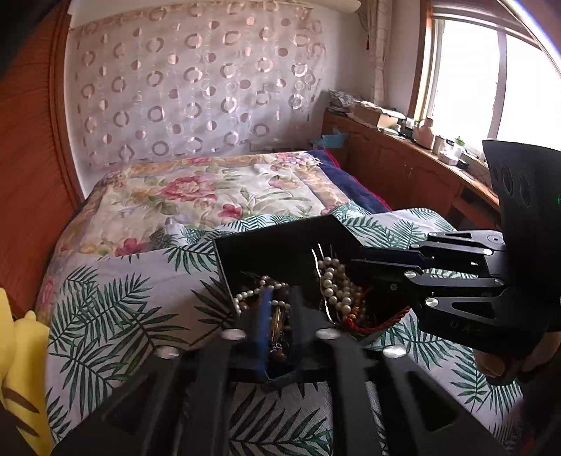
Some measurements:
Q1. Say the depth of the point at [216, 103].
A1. The depth is 1.523 m.

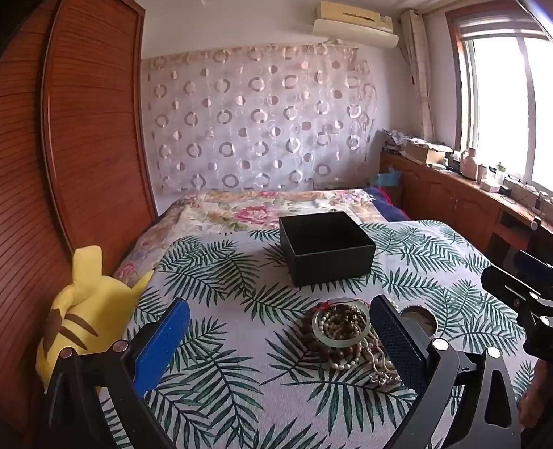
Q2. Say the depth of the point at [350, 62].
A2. The depth is 1.698 m.

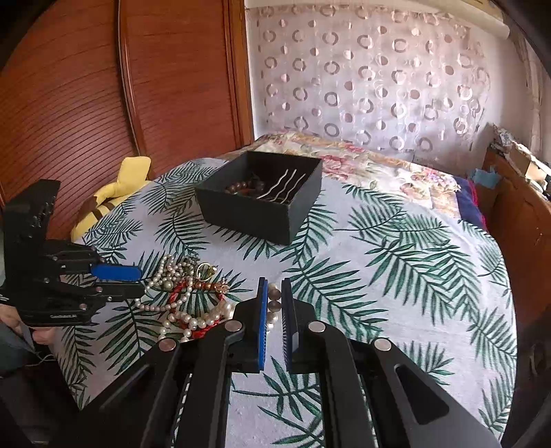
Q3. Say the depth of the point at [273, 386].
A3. The depth is 0.128 m.

